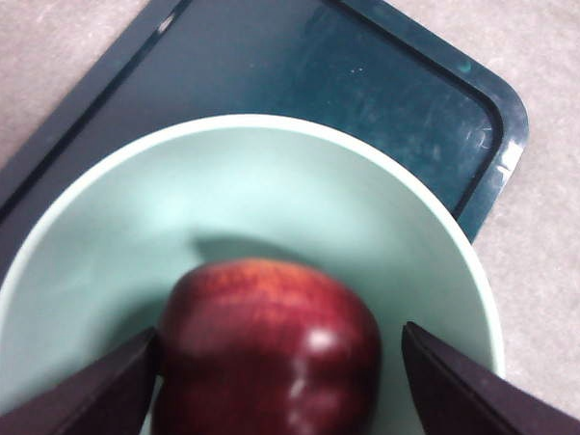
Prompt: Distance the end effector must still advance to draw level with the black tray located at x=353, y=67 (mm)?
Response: 91 mm

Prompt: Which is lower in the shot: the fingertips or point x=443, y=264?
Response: the fingertips

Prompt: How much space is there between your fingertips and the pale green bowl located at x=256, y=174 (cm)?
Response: 4.9 cm

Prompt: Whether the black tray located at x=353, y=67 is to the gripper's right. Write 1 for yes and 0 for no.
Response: 1

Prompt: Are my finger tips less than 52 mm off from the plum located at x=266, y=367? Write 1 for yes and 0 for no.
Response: 1

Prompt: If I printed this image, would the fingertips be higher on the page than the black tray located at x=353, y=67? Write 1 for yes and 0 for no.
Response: 0

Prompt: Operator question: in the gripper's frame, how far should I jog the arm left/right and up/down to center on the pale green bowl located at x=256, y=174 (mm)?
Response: left: 9 mm, up: 41 mm

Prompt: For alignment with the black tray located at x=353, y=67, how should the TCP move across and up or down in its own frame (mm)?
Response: right: 29 mm, up: 71 mm

